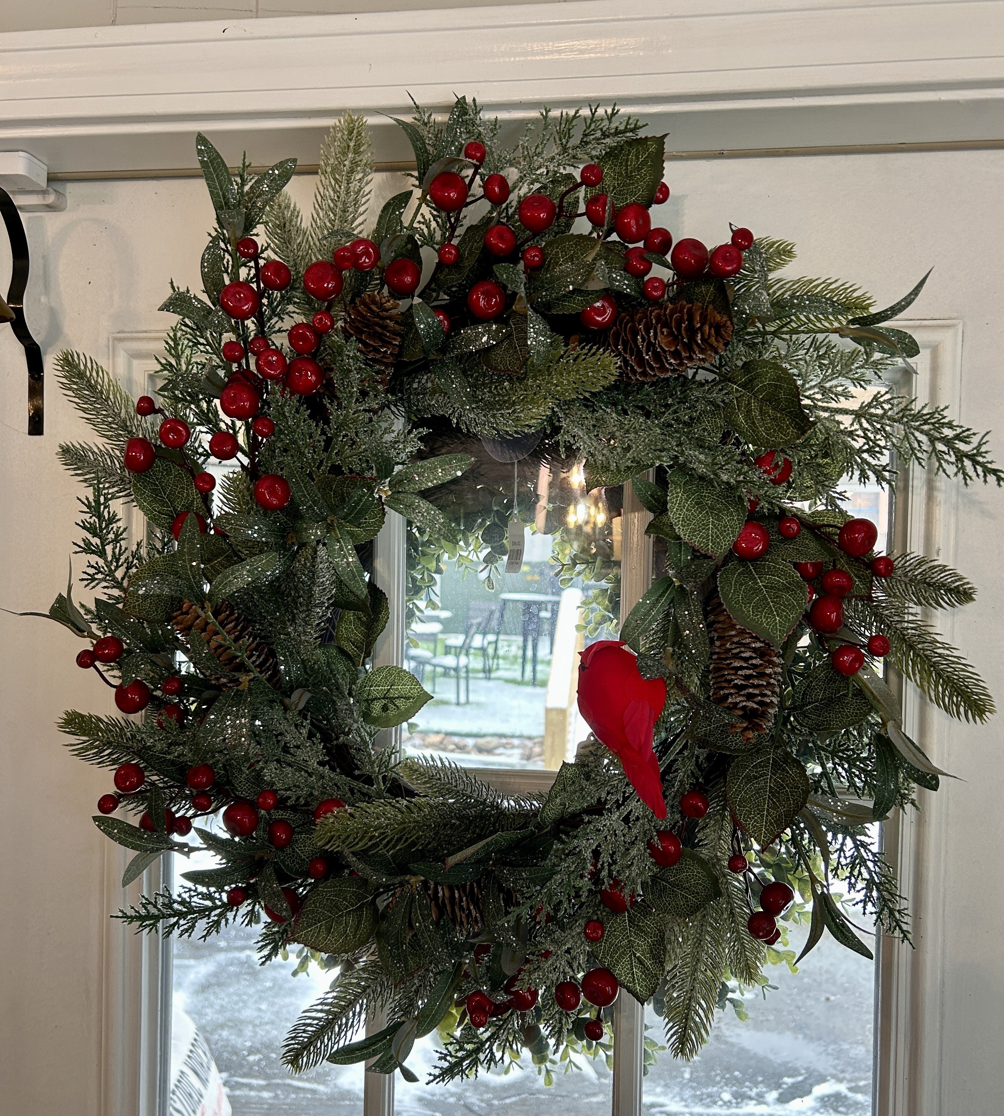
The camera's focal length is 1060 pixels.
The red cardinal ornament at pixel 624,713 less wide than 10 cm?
yep
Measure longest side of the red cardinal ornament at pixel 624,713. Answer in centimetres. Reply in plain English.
It measures roughly 11.0 cm.
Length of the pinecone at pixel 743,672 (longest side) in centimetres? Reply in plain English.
9.1 cm.
